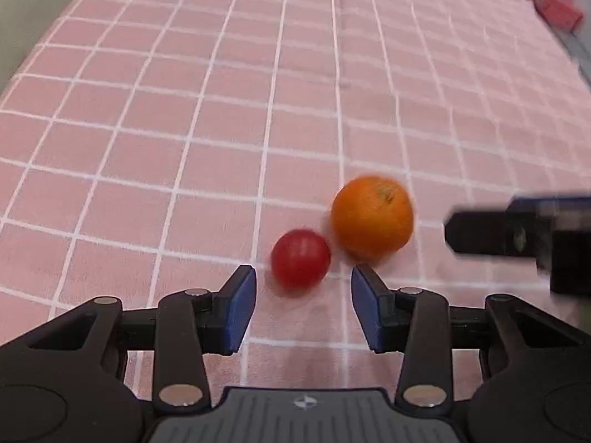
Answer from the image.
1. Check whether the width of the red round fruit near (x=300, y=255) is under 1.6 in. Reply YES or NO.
YES
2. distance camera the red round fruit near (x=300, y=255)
7.5 in
